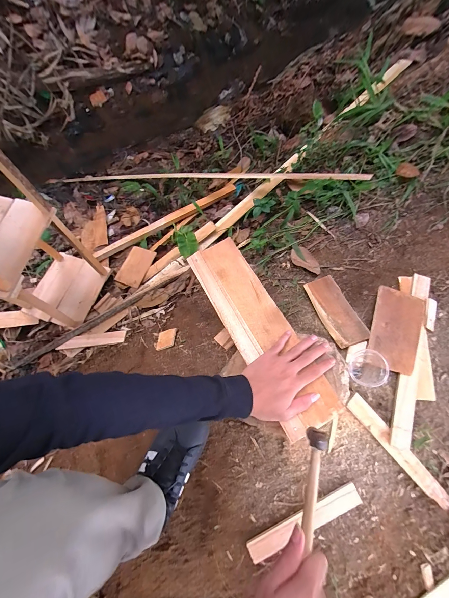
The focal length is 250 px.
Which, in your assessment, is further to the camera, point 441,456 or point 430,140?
point 430,140

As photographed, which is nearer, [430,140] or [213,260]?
[213,260]

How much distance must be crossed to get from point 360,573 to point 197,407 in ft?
1.883

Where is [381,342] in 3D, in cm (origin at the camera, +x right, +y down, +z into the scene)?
(35.8, 9.9, 57.8)

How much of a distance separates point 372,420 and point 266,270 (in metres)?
0.451

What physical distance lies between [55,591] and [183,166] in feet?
4.287

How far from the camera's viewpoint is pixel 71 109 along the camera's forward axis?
157.9cm

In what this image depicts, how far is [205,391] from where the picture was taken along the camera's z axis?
1.219 ft

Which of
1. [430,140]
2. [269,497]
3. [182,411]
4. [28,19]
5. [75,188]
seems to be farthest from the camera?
[28,19]

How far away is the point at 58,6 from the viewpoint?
1.497 m

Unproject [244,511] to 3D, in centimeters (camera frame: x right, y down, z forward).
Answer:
(4.2, 44.4, 53.0)

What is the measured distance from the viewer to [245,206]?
96.6 centimetres

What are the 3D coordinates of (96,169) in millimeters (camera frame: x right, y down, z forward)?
(-713, -726, 1417)

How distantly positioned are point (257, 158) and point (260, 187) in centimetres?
29.4

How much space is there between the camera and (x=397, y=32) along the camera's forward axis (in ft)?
3.737

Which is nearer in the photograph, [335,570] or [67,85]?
[335,570]

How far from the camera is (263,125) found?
1217 millimetres

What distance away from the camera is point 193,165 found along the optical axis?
1.209 metres

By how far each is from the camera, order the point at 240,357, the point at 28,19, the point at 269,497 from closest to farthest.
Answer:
the point at 240,357 → the point at 269,497 → the point at 28,19

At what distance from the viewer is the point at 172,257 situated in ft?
3.020

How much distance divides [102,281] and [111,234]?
26.6 cm

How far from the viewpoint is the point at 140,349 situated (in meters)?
0.751

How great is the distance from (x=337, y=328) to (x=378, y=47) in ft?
4.781
